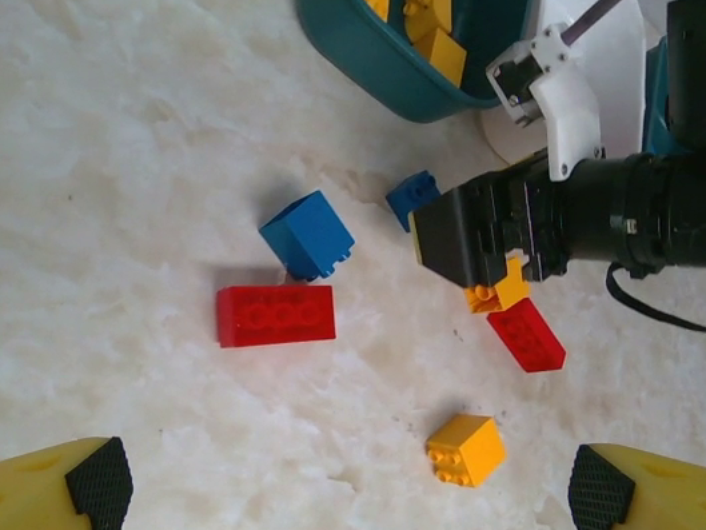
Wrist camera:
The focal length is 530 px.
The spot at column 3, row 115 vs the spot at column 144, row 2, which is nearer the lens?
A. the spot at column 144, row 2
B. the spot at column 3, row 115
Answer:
B
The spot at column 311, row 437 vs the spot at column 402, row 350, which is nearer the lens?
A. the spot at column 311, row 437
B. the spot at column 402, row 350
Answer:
A
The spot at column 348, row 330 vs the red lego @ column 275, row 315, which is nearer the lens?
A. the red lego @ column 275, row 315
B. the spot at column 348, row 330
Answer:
A
